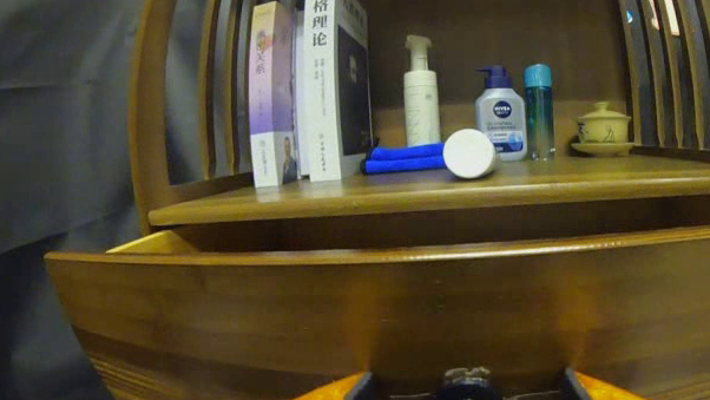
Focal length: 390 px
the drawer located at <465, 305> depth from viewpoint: 4.9 inches
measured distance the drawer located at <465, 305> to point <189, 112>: 35.0 inches
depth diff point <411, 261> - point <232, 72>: -12.2 inches
